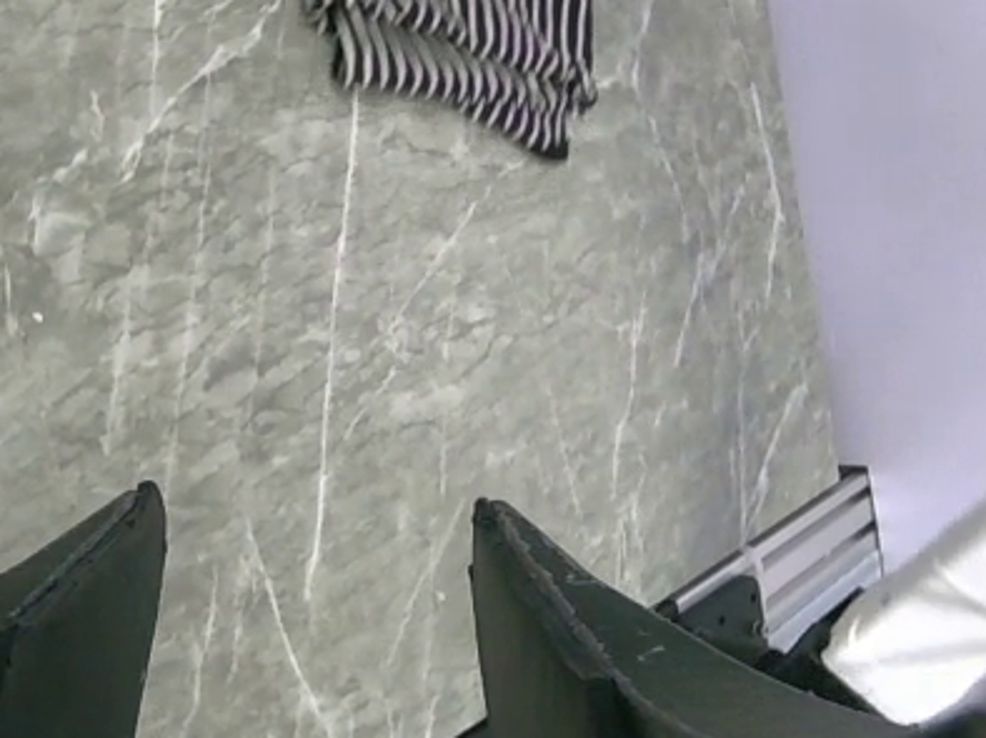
gripper lateral delta to the striped fabric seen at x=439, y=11 (cm; use signs: + is left) = -4
depth reading for the striped fabric (cm) = 49
